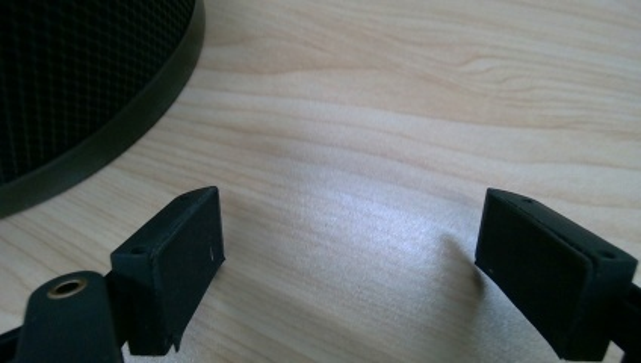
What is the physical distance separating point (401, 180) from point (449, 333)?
51 mm

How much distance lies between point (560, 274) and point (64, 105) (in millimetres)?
141

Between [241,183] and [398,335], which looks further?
[241,183]

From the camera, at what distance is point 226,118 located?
131mm

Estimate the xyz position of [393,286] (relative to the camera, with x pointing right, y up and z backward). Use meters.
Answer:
(0.023, -0.032, -0.100)

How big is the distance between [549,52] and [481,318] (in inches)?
4.96

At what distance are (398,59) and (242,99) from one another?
0.071 meters

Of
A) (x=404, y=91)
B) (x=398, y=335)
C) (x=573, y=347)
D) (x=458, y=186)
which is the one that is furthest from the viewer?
(x=404, y=91)

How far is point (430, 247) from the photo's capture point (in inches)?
4.18

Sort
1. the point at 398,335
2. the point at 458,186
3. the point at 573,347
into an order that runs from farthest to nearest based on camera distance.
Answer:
the point at 458,186 → the point at 398,335 → the point at 573,347

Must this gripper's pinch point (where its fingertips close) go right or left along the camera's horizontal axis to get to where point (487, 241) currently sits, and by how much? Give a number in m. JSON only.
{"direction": "right", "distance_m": 0.034}

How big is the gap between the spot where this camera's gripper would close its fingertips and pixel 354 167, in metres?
0.015

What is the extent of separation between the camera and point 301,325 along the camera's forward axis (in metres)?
0.095

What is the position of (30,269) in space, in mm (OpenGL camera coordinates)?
(-92, -28, -103)

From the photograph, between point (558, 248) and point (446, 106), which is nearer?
point (558, 248)

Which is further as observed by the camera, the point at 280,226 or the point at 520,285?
the point at 280,226

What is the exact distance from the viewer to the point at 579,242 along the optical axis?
6.0 cm

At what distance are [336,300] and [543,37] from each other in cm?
15.4

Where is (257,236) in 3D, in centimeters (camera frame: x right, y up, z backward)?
(-2.0, -1.8, -10.8)

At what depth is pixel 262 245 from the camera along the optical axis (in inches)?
4.19

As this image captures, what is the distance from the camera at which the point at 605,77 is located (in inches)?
5.55

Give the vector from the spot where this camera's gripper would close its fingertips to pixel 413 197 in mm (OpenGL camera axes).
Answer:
(24, 1, -2)

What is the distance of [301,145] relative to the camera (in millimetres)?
125

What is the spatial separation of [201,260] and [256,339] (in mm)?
33

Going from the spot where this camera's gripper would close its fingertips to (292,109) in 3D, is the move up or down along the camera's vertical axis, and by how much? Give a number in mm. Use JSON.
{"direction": "up", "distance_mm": 35}

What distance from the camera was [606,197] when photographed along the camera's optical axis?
4.50 inches

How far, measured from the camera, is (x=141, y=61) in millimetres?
120
